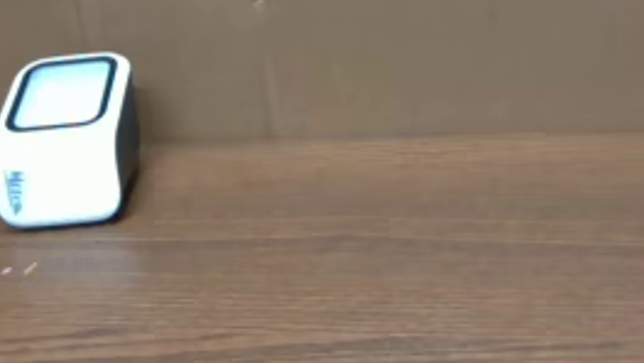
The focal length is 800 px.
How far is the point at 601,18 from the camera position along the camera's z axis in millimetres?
567

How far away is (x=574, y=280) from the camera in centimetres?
43.8

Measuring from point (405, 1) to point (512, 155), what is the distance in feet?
0.454

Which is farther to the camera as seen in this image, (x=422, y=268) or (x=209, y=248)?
(x=209, y=248)

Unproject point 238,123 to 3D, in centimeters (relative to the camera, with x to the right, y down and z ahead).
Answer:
(-6.9, -4.8, 65.8)

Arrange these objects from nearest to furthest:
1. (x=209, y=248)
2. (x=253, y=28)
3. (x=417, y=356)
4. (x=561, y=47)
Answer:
(x=417, y=356)
(x=209, y=248)
(x=561, y=47)
(x=253, y=28)

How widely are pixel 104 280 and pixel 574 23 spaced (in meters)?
0.369

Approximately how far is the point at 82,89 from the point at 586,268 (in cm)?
36.3

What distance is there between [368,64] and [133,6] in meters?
0.193

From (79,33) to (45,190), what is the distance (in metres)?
0.174

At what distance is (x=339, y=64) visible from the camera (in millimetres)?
619

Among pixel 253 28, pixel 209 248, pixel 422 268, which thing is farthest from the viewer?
pixel 253 28

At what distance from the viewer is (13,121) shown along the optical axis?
1.801ft

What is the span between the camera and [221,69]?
2.095 ft

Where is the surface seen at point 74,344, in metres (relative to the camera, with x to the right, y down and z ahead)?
(-0.134, 0.088, 0.426)

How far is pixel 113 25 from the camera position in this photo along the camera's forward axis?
2.097 ft

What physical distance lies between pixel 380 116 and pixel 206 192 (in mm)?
153

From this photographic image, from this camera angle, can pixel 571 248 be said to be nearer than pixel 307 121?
Yes

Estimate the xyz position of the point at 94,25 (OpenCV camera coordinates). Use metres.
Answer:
(-0.186, -0.127, 0.642)

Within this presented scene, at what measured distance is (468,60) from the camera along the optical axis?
1.963ft

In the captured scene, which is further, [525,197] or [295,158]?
[295,158]

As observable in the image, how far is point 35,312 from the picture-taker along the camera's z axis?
45.7 cm

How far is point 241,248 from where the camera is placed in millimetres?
502
